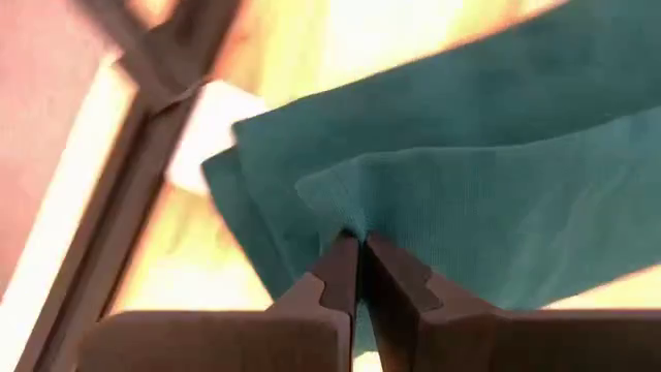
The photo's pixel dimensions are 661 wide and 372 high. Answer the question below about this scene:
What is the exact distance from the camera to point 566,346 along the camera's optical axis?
3.5 centimetres

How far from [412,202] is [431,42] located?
89 mm

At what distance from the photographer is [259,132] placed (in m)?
0.15

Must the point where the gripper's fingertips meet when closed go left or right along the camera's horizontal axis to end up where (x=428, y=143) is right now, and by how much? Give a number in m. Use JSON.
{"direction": "right", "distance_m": 0.031}

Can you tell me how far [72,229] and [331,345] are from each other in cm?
16.0

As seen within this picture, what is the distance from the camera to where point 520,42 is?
0.16 meters

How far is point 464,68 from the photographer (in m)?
0.15

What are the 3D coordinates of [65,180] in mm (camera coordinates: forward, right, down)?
(141, -114, -4)

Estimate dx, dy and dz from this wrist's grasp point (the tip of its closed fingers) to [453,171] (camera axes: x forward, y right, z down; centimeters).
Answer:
(2.0, 3.7, -2.6)

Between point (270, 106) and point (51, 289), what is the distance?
0.416ft

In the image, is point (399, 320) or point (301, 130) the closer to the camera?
point (399, 320)

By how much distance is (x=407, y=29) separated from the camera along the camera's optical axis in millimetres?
163

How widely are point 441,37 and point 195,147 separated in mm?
131

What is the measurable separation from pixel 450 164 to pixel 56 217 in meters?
0.17

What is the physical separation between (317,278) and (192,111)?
11.8 cm

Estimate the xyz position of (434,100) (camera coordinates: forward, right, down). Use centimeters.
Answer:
(15.0, 4.5, -4.0)

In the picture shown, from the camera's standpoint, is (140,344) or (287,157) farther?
(287,157)

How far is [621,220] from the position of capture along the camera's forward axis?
0.499 ft

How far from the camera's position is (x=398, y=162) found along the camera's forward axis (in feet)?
0.42

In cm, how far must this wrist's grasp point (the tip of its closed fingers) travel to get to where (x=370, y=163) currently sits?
3.3

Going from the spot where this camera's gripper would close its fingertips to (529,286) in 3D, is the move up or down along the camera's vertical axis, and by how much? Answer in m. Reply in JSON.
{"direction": "down", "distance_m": 0.023}

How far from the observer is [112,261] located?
0.15m

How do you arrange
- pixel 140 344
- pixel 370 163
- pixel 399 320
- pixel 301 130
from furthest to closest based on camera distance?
1. pixel 301 130
2. pixel 370 163
3. pixel 399 320
4. pixel 140 344

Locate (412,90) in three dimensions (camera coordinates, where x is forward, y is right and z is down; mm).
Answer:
(151, 36, -45)

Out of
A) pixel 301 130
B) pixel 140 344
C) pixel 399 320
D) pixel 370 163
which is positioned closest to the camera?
pixel 140 344

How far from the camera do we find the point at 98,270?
14.9cm

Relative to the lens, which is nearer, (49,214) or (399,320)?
(399,320)
